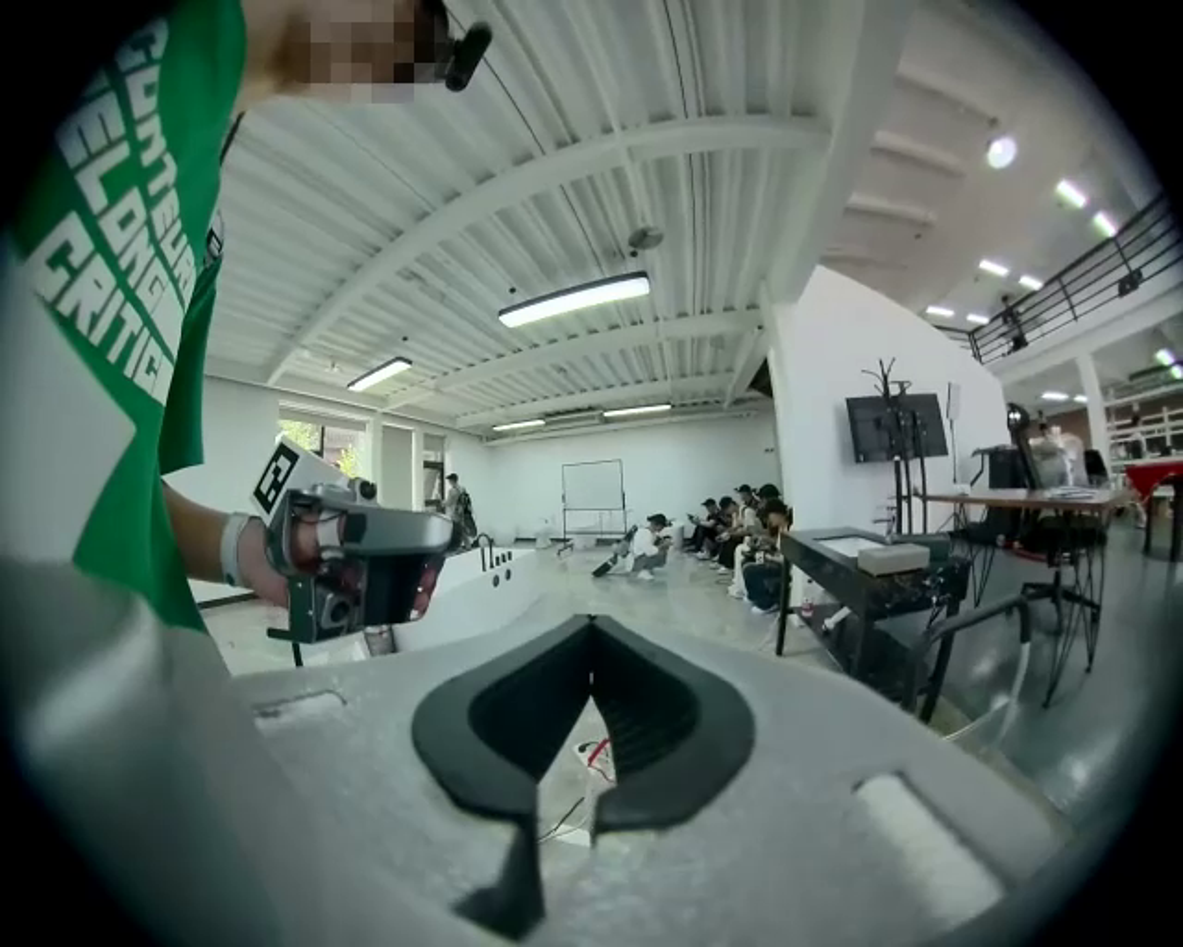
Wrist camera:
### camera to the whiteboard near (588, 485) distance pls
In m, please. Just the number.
4.919

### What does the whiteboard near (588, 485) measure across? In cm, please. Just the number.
103.1

